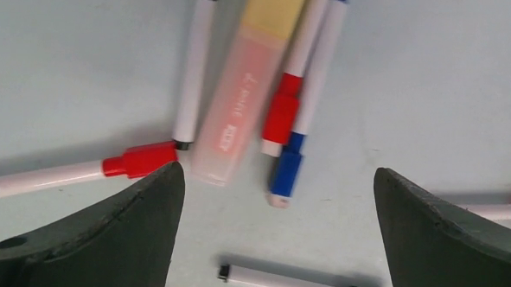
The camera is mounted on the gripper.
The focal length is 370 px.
Input: How distant is the blue-capped marker at x=290, y=159 from the gripper fingertips? Answer in centimetres.
Output: 3.6 cm
Input: Is the arm lined up on the red-capped marker at x=143, y=159, give or take 4 cm? Answer yes or no.
Output: No
Input: Give the along-axis distance from the fingertip plane to the red-capped marker at x=143, y=159. Answer in centimetres.
Output: 1.9 cm
